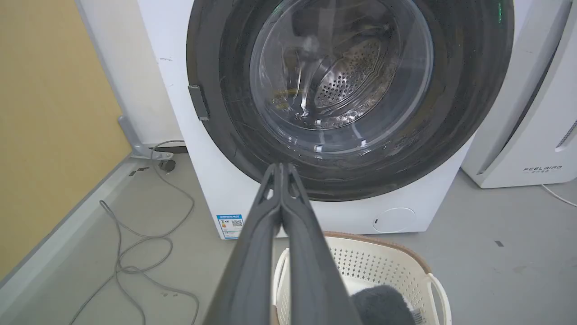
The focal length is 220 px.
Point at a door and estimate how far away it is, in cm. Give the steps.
Pixel: (460, 113)
Endpoints: (192, 100), (494, 100)
Size in pixels = 494 - 192 = 302 px
True size ≈ 48.5 cm
Distance = focal length × true size / size in pixels = 220 × 48.5 / 302 = 35.3 cm
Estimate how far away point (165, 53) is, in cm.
36.4
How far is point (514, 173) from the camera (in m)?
0.732
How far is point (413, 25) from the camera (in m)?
0.350
